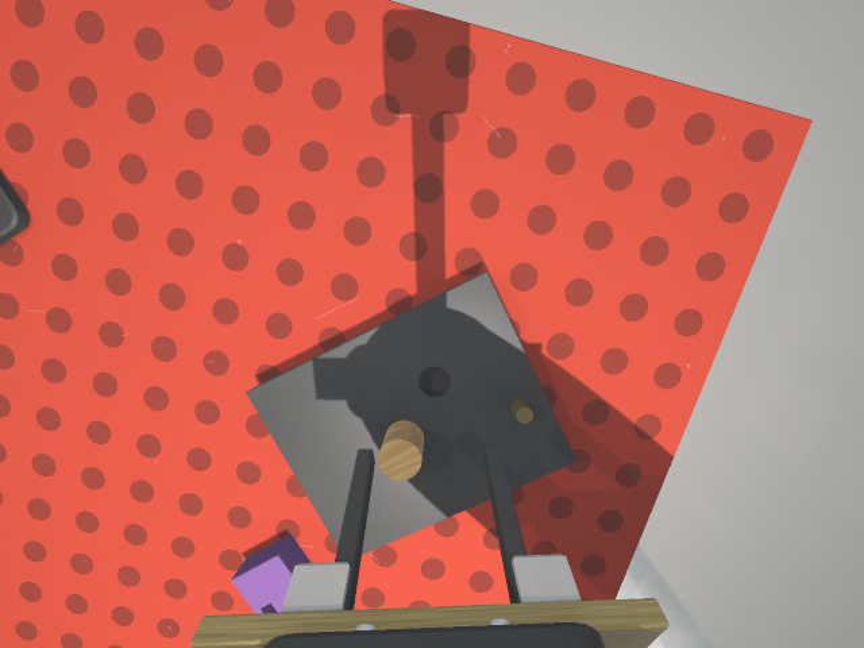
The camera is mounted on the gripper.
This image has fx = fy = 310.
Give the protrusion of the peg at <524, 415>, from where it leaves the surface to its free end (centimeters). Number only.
1.3
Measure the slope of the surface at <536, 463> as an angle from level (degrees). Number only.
0
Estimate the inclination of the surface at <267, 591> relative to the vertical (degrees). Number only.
90
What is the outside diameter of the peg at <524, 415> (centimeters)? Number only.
1.0
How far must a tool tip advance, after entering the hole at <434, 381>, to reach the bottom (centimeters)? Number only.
1.1
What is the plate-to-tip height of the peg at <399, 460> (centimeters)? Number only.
2.4
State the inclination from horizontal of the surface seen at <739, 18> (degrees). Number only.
0
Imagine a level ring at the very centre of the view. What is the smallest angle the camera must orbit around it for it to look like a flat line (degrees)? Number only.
82
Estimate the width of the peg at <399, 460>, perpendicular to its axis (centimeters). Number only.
2.4
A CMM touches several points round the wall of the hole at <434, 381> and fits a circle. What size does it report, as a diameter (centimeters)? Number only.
2.0
